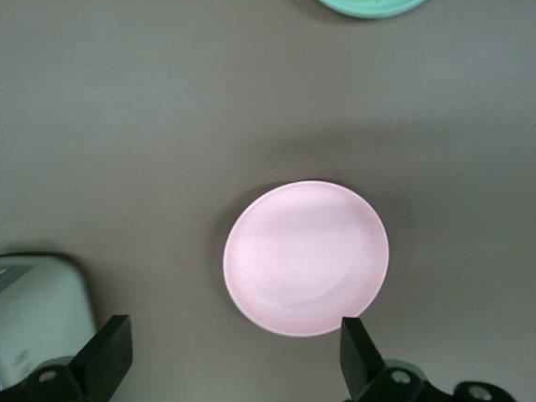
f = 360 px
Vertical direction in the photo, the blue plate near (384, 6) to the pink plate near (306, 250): down.
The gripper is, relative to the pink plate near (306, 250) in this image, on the left.
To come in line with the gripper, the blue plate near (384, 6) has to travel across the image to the left.
